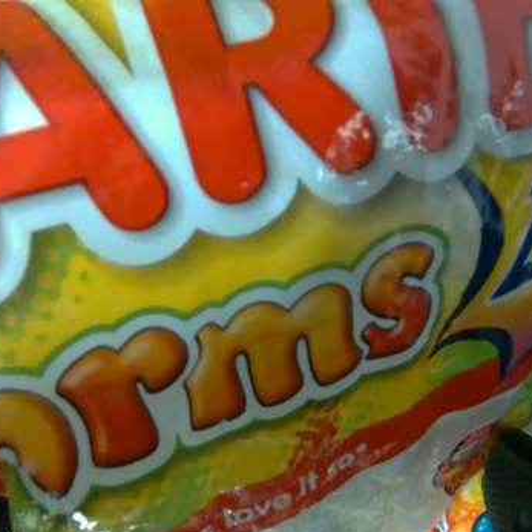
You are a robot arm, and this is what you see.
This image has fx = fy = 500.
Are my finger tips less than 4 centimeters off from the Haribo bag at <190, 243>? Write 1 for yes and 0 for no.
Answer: 0
